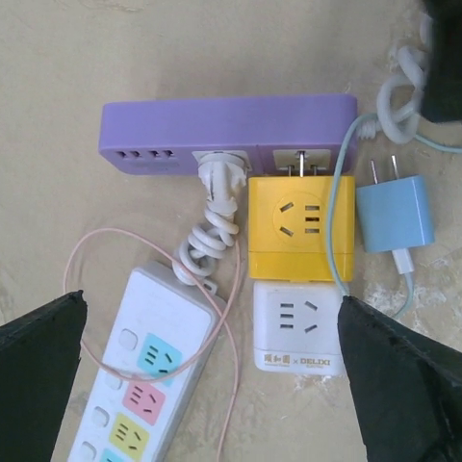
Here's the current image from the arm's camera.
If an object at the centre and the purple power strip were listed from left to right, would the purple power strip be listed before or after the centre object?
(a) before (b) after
(a) before

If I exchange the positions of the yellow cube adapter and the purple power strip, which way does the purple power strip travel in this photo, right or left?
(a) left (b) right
(b) right

